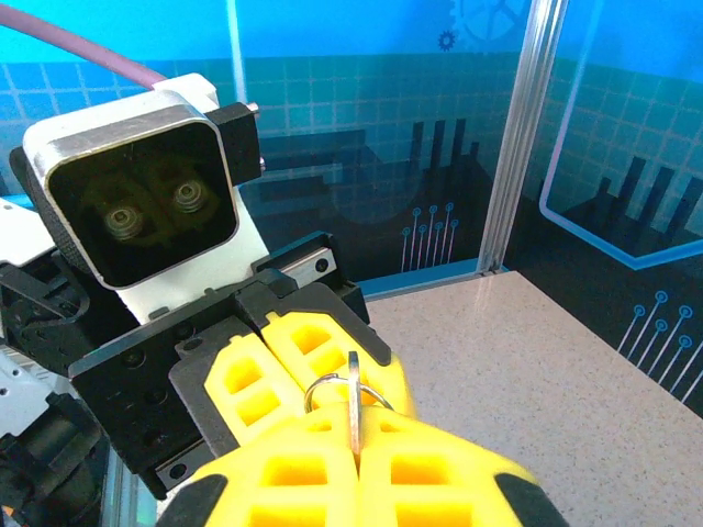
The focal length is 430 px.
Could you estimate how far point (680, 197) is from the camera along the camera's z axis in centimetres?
57.8

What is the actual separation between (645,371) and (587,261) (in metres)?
0.194

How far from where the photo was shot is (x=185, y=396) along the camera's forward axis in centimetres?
11.2

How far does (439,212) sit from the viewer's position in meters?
0.855

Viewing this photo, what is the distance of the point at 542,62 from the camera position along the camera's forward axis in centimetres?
73.1

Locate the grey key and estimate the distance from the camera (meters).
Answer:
(353,412), 0.080 meters

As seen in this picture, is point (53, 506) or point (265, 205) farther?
point (265, 205)

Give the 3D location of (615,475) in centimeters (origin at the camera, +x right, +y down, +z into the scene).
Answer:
(31.8, 25.2, 51.5)

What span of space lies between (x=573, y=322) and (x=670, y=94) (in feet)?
1.255

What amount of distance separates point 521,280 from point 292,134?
21.03 inches

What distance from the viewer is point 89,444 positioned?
40.8 centimetres

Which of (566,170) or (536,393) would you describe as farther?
(566,170)

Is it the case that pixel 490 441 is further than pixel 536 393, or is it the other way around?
pixel 536 393

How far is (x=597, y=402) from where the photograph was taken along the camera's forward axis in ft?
2.001

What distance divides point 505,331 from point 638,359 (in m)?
0.201

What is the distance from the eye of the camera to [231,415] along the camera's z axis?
0.107 m

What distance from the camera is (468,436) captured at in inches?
21.97

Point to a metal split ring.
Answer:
(327, 388)

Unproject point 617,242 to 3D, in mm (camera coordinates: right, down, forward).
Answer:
(419, -41, 675)
